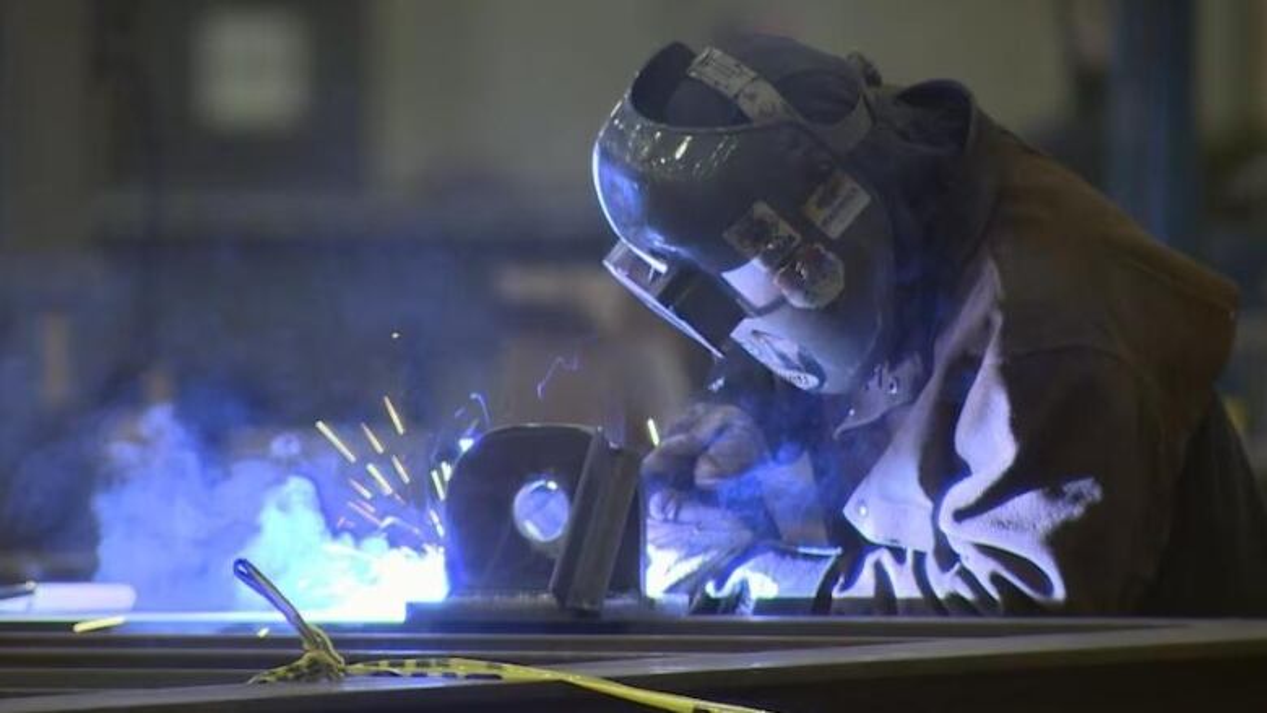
Question: Could you tell me whether the sticker on helmet at pixel (x=739, y=86) would fit into a gap 0.21 feet wide? Yes or no?
Answer: Yes

Question: I'd like to know the width of the welding helmet at pixel (x=752, y=216). In feet, please. Number only.
Answer: 0.7

Question: How long is the sticker on helmet at pixel (x=739, y=86) at its longest point? In feet, please. Number only.
Answer: 0.3

Question: Please report the distance between the lens and the welding helmet at pixel (x=752, y=216). In feet, please. Number only.
Answer: 7.4

